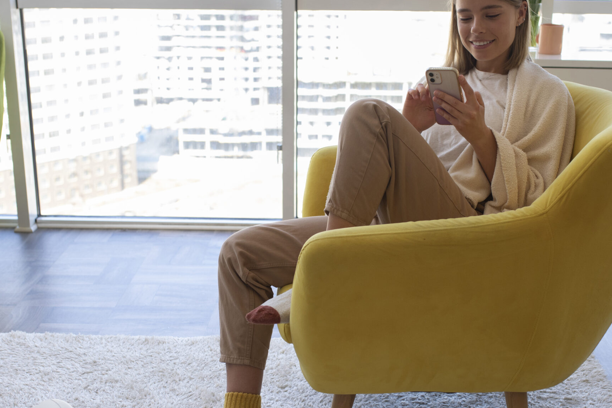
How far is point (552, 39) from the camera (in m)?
2.61
